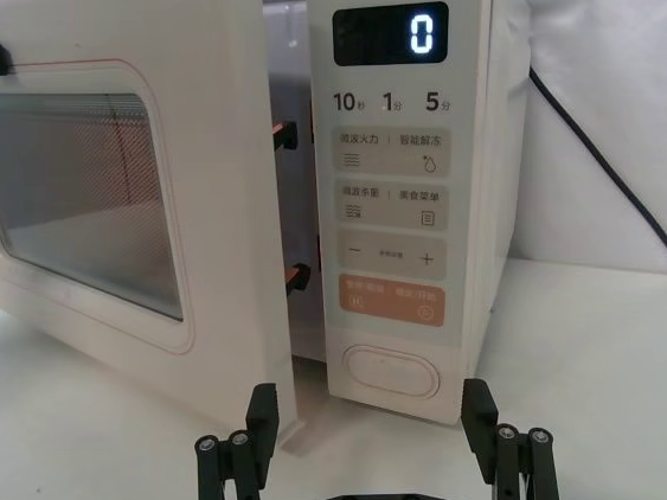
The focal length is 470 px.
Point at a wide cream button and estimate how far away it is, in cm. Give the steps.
Position in the image: (391, 371)
Opposite edges: (342, 360), (438, 382)
Size in the image = sqrt((438 - 342)^2 + (382 - 360)^2) = 98 px
True size: about 5.7 cm
Distance from the camera = focal length * true size / size in the image = 470 * 5.7 / 98 = 27.3 cm
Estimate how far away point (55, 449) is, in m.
0.276
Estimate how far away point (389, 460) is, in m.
0.262
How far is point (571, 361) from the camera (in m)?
0.339
